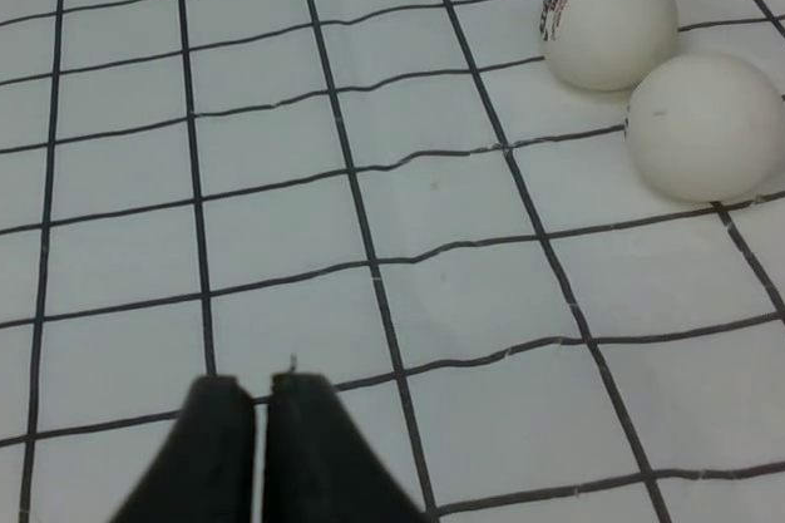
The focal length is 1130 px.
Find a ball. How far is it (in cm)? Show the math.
Pixel: (706, 119)
Edges: (701, 201), (711, 54)
Size in the image = √((711 − 701)² + (201 − 54)²) = 147 px
Real size ≈ 4.2 cm
Depth = focal length × real size / size in the image = 1130 × 4.2 / 147 = 32.3 cm
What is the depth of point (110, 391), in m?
0.309
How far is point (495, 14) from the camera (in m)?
0.406
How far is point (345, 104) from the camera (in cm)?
38.1
